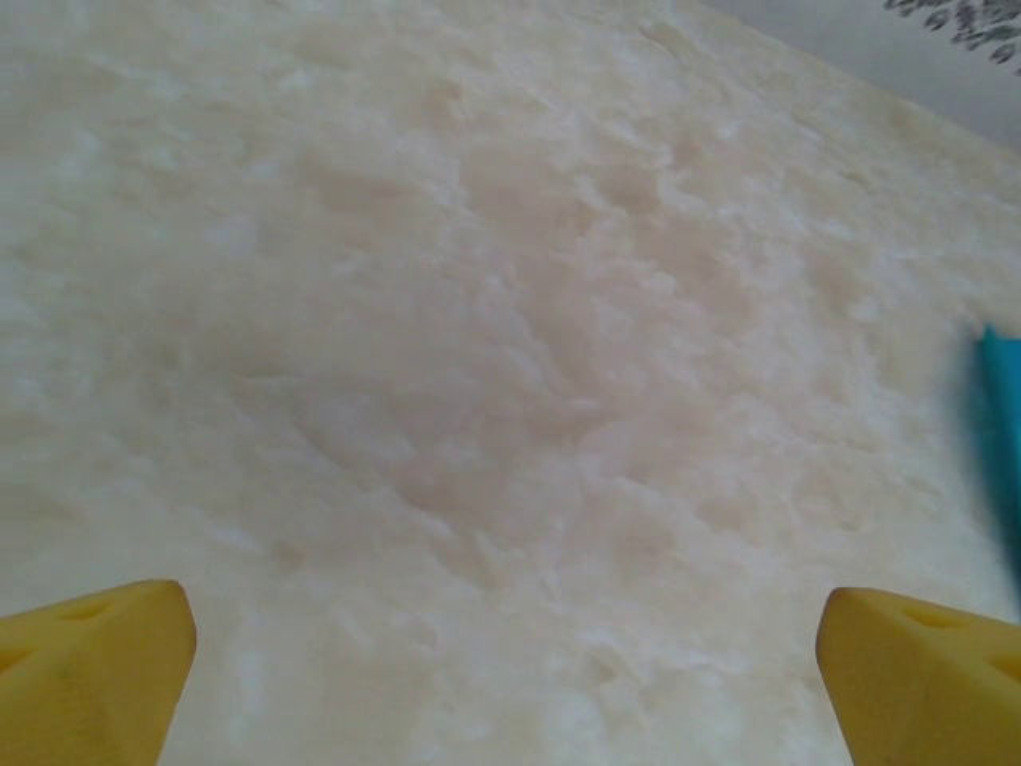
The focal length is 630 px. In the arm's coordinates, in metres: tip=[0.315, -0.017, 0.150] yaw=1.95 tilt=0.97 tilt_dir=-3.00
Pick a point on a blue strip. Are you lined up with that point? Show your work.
Blue strip: at (1001, 439)
Going straight down, the gripper lands at: (369, 665)
Error right in the image ≈ 0.336 m
Error up in the image ≈ 0.124 m
Image right, in the arm's axes = (cos(yaw), sin(yaw)) = (cos(1.95), sin(1.95)) = (-0.370, 0.929)
Image up, in the arm's axes = (-sin(yaw), cos(yaw)) = (-0.929, -0.370)
Move = error right * image right + error up * image up = 0.336 * (-0.370, 0.929) + 0.124 * (-0.929, -0.370) = (-0.240, 0.266) m
Target = tip + move = (0.315, -0.017) + (-0.240, 0.266) = (0.075, 0.249) m
Distance to move = sqrt((-0.240)^2 + 0.266^2) = 0.358 m
Lined up (within 0.02 m)? 0.358 >= 0.02, so no
